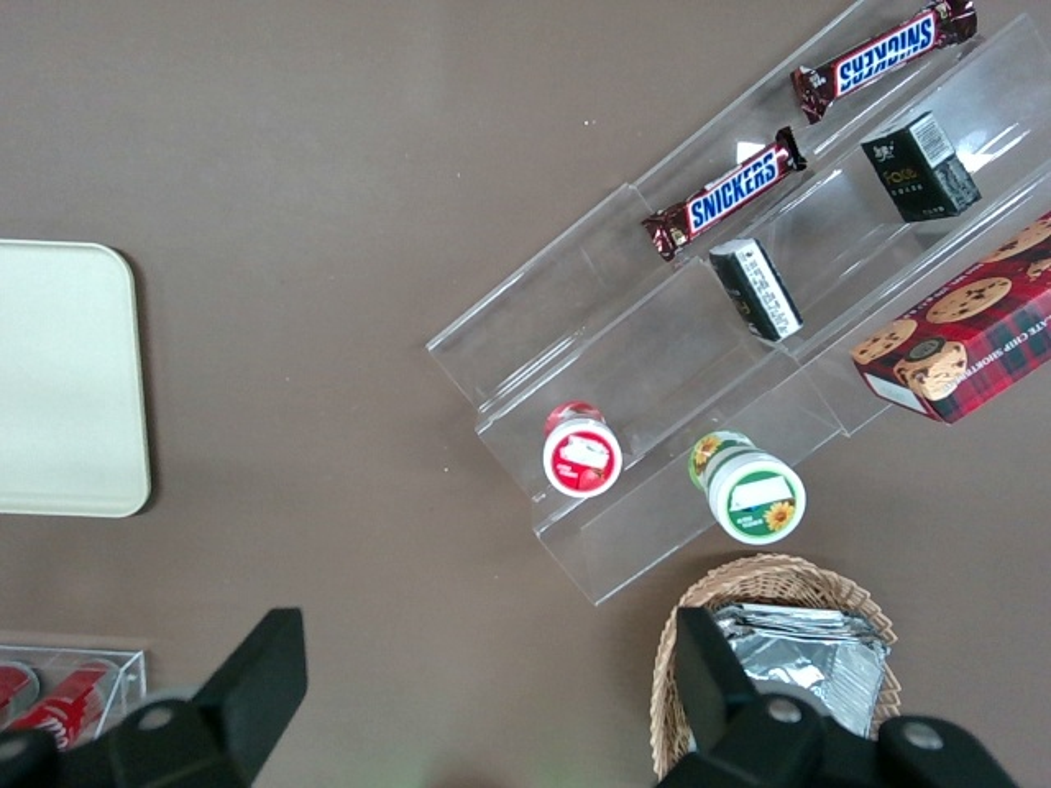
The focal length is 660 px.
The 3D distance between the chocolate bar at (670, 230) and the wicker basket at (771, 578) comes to 347 millimeters.
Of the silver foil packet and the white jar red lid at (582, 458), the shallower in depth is the white jar red lid.
